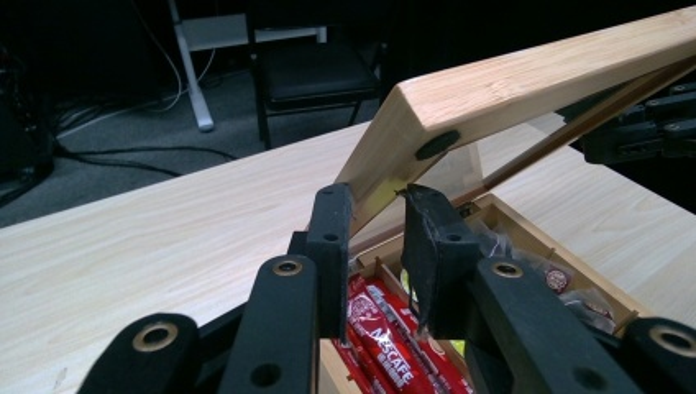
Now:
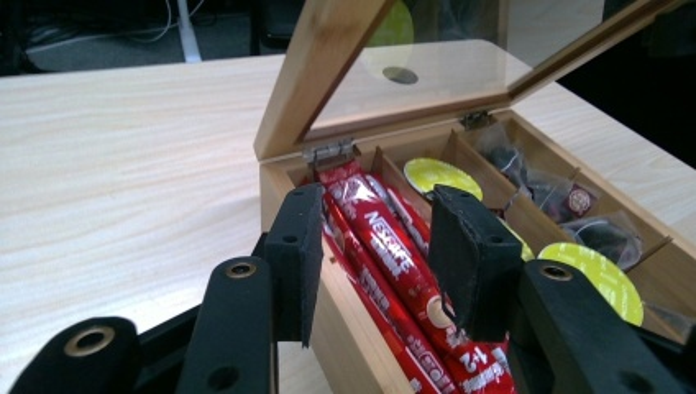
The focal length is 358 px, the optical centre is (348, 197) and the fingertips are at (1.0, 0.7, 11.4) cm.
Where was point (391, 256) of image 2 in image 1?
[394, 369]
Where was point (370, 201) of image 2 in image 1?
[374, 318]
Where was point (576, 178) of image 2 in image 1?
[552, 257]
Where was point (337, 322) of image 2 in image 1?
out of view
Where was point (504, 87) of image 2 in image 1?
[481, 181]
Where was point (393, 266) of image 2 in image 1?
[397, 379]
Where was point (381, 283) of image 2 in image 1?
[389, 392]
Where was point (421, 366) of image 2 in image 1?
out of view
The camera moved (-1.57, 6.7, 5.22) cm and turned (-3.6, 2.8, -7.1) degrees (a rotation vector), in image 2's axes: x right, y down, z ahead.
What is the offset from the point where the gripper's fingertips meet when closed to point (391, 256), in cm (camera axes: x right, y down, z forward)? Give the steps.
In image 1: (394, 369)
Lens distortion: small
Corrected for the turn = (394, 369) rotated by (3.6, -2.8, 7.1) degrees = (356, 345)
Parallax in y = 345 − 256 = 89 px
Pixels from centre = 345 − 197 = 148 px
Depth = (focal length × move down − pixels from centre × move ahead) ÷ parallax = (358 × 6.7 − 148 × 5.22) ÷ 89 = (2398.6 − 772.56) ÷ 89 = 1626.04 ÷ 89 = 18.3 cm
Right of the camera = (x − centre x) × depth ÷ focal length = (391 − 348) × 18.3 ÷ 358 = 2.2 cm
Down from the camera = (y − centre y) × depth ÷ focal length = (256 − 197) × 18.3 ÷ 358 = 3.0 cm
From the fingertips = (right, down, depth) − fingertips = (2.2, 3.0, 18.3) − (1.0, 0.7, 11.4) = (1.2, 2.3, 6.9) cm
Between the fingers? no
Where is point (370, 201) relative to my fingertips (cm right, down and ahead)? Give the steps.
In image 1: (374, 318)
Lens distortion: small
Corrected for the turn = (374, 318) rotated by (3.6, -2.8, 7.1) degrees = (343, 294)
Parallax in y = 294 − 201 = 93 px
Pixels from centre = 294 − 197 = 97 px
Depth = (focal length × move down − pixels from centre × move ahead) ÷ parallax = (358 × 6.7 − 97 × 5.22) ÷ 93 = (2398.6 − 506.34) ÷ 93 = 1892.26 ÷ 93 = 20.3 cm
Right of the camera = (x − centre x) × depth ÷ focal length = (370 − 348) × 20.3 ÷ 358 = 1.2 cm
Down from the camera = (y − centre y) × depth ÷ focal length = (201 − 197) × 20.3 ÷ 358 = 0.2 cm
From the fingertips = (right, down, depth) − fingertips = (1.2, 0.2, 20.3) − (1.0, 0.7, 11.4) = (0.2, -0.5, 8.9) cm
Between the fingers? no
